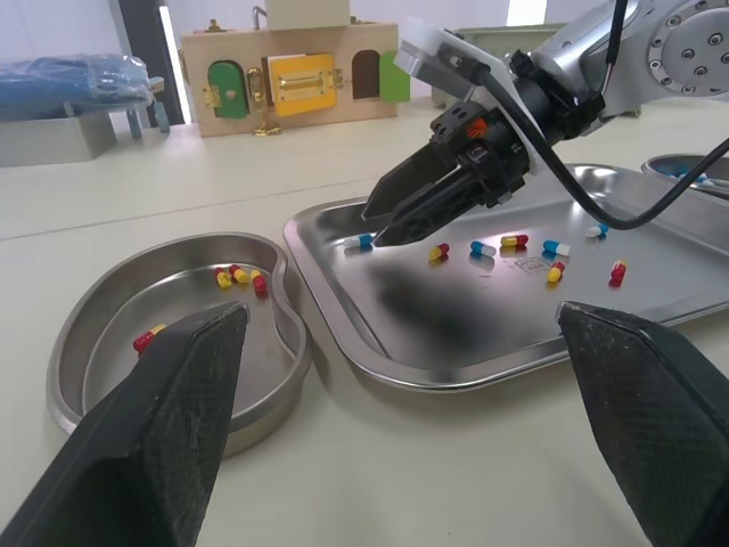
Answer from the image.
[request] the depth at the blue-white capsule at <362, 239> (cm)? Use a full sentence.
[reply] The camera sees the blue-white capsule at <362, 239> at a depth of 32.9 cm.
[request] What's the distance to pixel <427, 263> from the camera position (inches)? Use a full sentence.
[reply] Pixel <427, 263> is at a depth of 11.9 in.
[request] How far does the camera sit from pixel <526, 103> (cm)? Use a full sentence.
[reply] Pixel <526, 103> lies at roughly 24.8 cm from the camera.
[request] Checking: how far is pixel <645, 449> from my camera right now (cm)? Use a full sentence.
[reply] In camera coordinates, pixel <645, 449> has a depth of 7.2 cm.
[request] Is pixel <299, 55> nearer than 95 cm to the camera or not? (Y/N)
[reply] Y.
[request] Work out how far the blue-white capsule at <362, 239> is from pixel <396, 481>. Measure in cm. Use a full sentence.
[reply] Taking depth into account, the blue-white capsule at <362, 239> and pixel <396, 481> are 19.6 cm apart.
